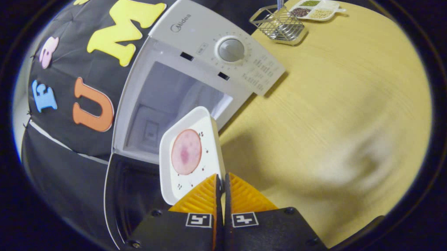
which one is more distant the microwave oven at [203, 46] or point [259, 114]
point [259, 114]
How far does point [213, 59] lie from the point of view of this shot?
19.3 cm
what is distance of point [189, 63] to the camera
22.0 cm
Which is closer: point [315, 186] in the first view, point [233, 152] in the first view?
point [315, 186] in the first view
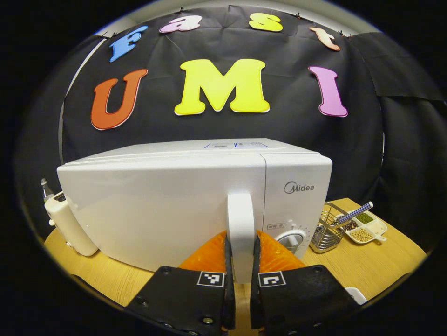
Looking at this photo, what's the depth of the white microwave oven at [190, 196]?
11.7 cm
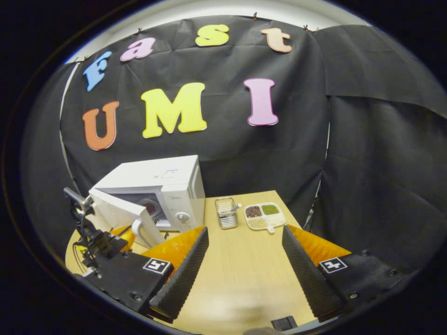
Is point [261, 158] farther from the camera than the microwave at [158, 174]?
yes
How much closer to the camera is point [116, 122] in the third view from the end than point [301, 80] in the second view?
20.2 cm
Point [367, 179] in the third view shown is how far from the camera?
51.3 cm
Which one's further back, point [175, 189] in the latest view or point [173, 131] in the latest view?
point [173, 131] in the latest view
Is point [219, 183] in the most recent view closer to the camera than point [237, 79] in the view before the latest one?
no
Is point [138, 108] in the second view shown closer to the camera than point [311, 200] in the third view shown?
yes
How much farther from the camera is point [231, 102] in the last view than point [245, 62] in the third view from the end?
51.3 cm
